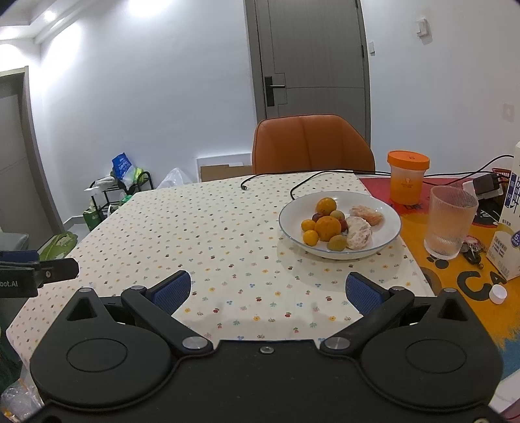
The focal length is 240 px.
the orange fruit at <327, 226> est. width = 39 millimeters
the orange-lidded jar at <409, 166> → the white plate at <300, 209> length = 251 millimeters
